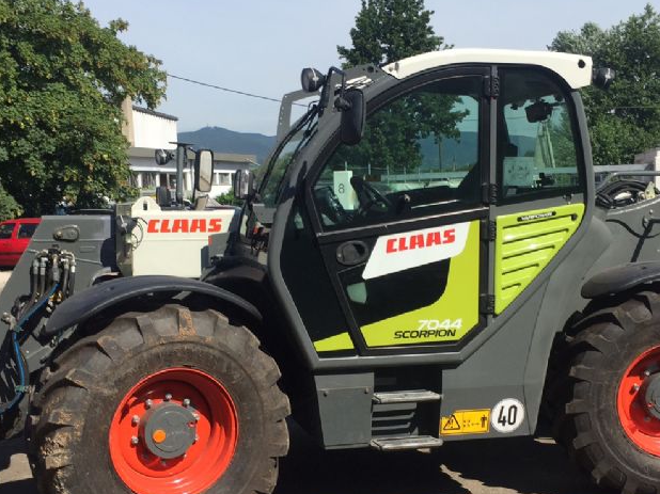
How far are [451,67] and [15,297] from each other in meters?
3.25

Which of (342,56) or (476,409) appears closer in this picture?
(476,409)

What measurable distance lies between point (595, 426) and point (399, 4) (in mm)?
30677

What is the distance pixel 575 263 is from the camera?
5.24 meters

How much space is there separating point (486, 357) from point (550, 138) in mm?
1293

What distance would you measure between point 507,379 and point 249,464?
60.1 inches

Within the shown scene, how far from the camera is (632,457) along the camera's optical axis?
5113 mm

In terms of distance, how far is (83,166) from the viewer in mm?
26973

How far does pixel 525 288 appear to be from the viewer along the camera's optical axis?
5082mm

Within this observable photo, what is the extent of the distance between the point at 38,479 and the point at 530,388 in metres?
2.67

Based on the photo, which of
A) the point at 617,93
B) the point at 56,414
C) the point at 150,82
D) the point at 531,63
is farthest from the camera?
the point at 617,93

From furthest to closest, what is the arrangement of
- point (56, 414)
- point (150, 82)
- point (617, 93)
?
point (617, 93)
point (150, 82)
point (56, 414)

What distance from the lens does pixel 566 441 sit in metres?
5.22

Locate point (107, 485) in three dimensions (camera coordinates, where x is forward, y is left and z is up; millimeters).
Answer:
(4377, 1092, -1173)

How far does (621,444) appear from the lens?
16.7ft

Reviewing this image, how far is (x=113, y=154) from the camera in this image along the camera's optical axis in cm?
2720

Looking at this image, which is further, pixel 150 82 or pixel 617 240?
pixel 150 82

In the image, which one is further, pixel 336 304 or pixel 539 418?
pixel 539 418

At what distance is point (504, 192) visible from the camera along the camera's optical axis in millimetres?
4997

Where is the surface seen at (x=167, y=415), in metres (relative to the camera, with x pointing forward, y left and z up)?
(4.58, 0.83, -0.86)

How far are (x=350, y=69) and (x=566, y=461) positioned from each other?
2945 mm

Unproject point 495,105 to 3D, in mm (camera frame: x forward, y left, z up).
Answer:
(4976, -899, 772)

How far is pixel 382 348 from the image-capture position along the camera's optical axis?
492cm
